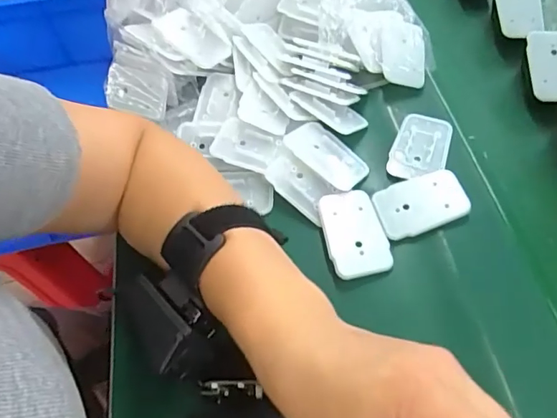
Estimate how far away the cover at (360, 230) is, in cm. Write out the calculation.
Opposite edges: (345, 192), (365, 277)
Actual size ~ 6.6 cm
Size in the image = sqrt((365 - 345)**2 + (277 - 192)**2) = 87 px
Focal length ~ 470 px
Distance from the camera = focal length * actual size / size in the image = 470 * 6.6 / 87 = 35.7 cm
